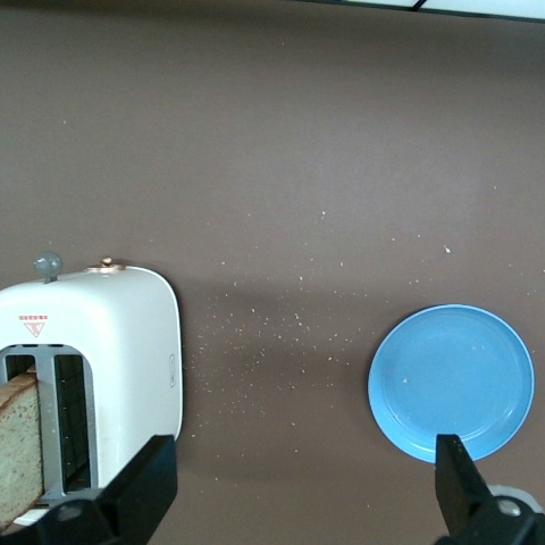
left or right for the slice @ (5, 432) Left.
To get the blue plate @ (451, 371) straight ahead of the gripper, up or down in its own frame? Down.
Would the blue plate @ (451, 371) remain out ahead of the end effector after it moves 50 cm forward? No.
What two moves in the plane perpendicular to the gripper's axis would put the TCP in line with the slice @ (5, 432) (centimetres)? Left 25.0 cm, down 7.5 cm.
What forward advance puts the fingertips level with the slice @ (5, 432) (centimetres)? Roughly 17.3 cm.
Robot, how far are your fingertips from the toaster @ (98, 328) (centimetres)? Roughly 28.4 cm.
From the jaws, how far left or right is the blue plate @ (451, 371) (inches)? Right 6.0 in.
